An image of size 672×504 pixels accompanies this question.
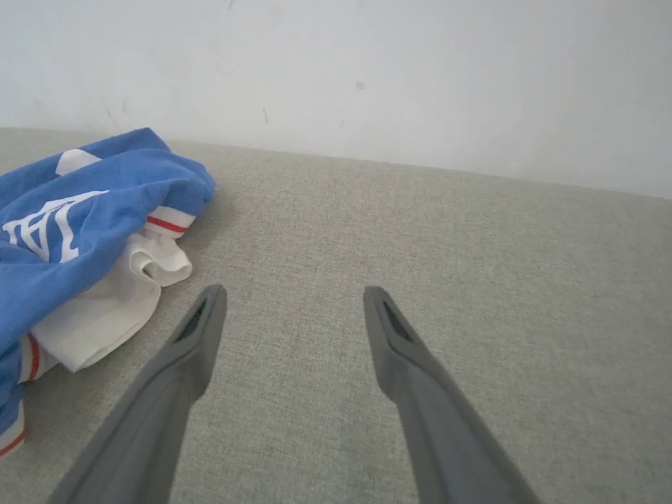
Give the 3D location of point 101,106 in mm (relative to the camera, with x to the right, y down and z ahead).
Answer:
(-365, -229, 514)

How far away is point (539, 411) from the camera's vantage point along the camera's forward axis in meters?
0.17

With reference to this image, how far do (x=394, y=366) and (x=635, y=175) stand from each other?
0.49 metres

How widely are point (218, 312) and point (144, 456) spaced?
1.78 inches

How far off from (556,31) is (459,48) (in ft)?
0.29

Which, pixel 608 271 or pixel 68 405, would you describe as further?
pixel 608 271

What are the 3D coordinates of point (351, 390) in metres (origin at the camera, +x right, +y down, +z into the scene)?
(0.008, 0.071, 0.175)

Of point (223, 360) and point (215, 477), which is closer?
point (215, 477)

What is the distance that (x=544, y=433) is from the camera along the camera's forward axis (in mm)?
166

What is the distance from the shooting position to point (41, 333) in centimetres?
15.8

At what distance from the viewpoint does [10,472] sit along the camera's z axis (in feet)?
0.44

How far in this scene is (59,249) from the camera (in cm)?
20.5

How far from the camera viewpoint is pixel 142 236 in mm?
207

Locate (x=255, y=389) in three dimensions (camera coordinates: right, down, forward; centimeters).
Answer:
(-4.1, 7.1, 17.0)

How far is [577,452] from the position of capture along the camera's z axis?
161 millimetres

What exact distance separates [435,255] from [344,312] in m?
0.09

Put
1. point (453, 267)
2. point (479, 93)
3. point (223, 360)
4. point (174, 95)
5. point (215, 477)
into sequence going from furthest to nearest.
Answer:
point (174, 95), point (479, 93), point (453, 267), point (223, 360), point (215, 477)

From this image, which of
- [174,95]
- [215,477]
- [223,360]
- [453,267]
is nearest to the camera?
[215,477]

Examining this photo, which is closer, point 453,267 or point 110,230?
point 110,230

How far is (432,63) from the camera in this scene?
0.40 metres

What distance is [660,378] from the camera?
19.2cm

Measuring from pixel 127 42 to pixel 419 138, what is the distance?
40.4 cm

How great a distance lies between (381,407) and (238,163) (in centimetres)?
28.5
